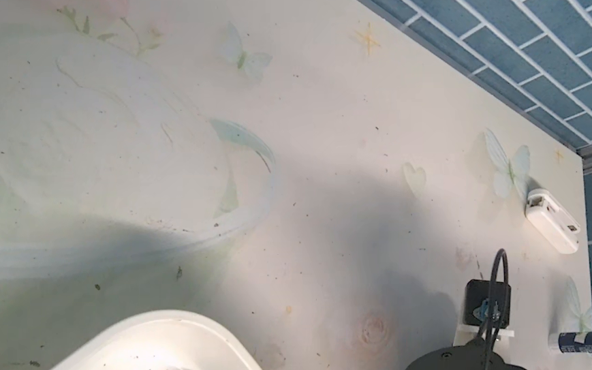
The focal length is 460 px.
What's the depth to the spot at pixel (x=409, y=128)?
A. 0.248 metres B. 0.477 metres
B
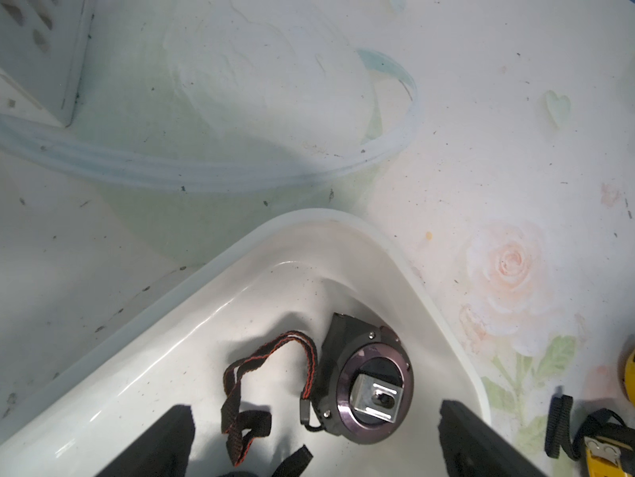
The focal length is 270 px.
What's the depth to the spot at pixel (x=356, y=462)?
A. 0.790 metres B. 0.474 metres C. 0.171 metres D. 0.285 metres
C
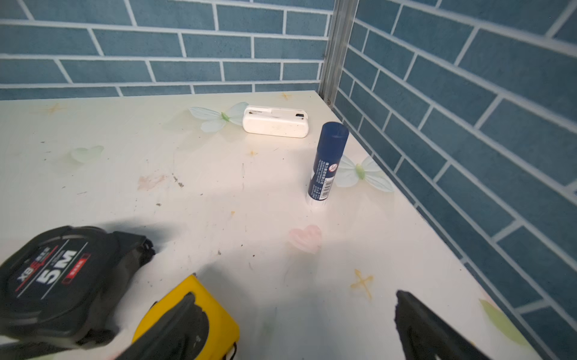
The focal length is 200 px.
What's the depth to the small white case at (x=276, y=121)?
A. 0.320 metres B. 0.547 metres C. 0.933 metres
A
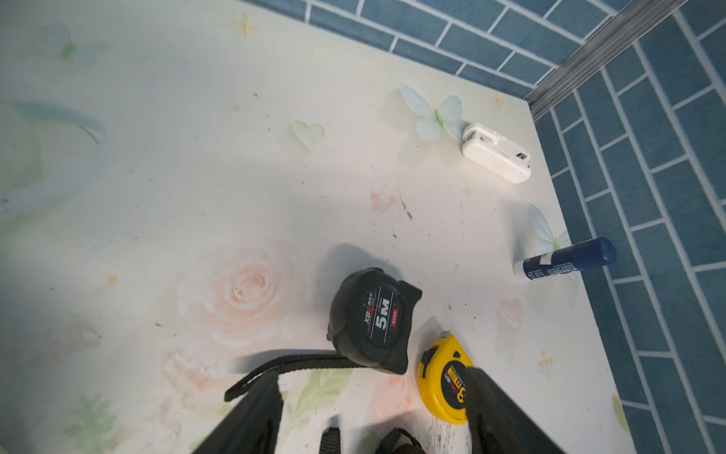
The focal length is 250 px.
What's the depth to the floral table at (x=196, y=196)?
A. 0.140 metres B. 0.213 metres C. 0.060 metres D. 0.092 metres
B
